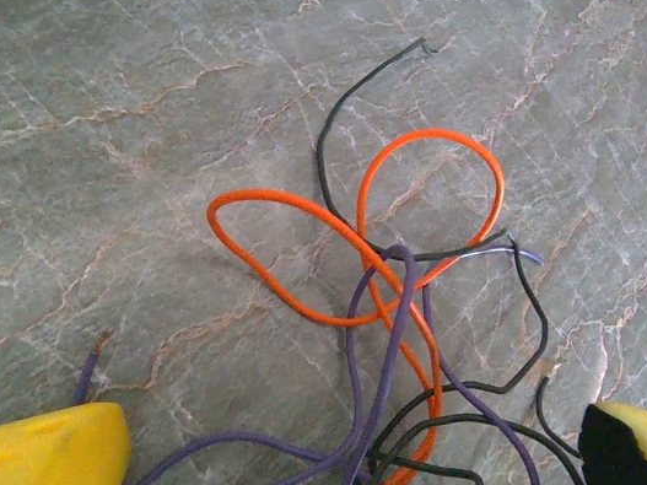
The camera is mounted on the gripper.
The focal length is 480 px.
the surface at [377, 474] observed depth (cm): 11
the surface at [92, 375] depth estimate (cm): 10
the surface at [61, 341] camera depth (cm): 10
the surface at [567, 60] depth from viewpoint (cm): 19
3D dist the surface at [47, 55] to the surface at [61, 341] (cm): 6
